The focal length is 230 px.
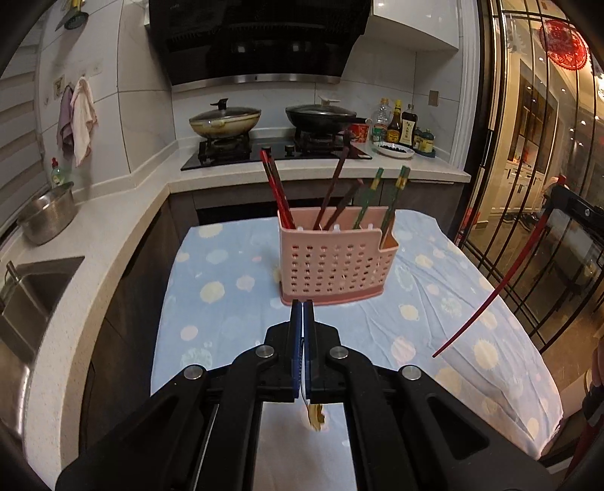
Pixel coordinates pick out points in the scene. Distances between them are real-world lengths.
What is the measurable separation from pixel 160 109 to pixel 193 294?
968mm

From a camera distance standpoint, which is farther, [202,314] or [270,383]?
[202,314]

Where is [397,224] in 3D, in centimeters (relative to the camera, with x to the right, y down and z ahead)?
(25.7, -5.7, 59.3)

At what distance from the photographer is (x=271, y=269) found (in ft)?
1.441

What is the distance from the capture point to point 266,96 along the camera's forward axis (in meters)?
1.049

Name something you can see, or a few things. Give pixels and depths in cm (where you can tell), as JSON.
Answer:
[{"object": "bowl", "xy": [47, 218]}, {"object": "holder", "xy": [335, 260], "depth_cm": 32.4}, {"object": "tablecloth", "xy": [234, 301], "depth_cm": 37.1}]

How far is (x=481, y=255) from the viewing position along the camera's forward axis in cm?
96.1

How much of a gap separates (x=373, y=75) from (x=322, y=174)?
885 millimetres

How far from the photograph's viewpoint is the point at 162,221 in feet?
2.079

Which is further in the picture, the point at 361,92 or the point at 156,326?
the point at 361,92

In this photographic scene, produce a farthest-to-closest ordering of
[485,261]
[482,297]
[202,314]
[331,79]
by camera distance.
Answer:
1. [331,79]
2. [485,261]
3. [482,297]
4. [202,314]

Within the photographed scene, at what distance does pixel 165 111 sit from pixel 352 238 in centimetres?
114.7

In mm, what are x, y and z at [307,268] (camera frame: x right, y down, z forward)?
(6, 33, 330)

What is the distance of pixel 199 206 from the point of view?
75.5 centimetres

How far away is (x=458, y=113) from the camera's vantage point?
838mm

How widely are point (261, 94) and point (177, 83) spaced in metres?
0.459

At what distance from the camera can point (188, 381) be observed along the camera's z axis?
0.201ft

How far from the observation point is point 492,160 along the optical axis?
76.9 centimetres
